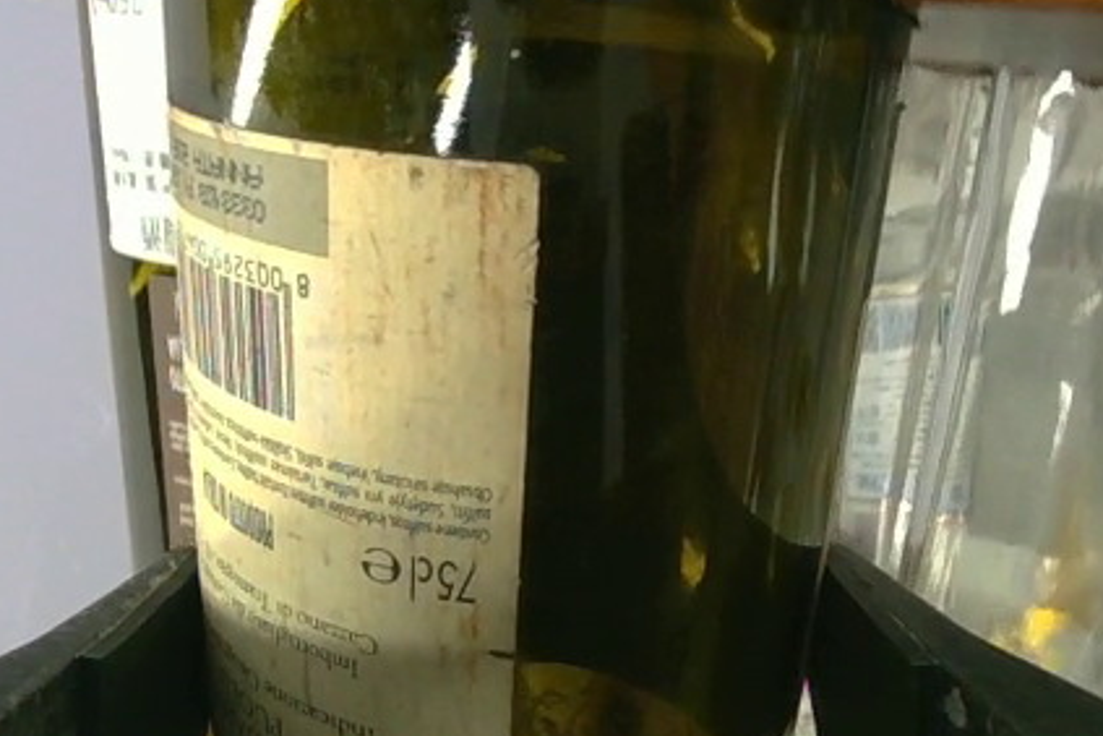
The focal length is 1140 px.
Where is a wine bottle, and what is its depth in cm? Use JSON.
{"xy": [535, 30], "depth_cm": 8.3}
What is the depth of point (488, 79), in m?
0.084
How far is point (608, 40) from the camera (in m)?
0.084
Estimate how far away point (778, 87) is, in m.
0.090
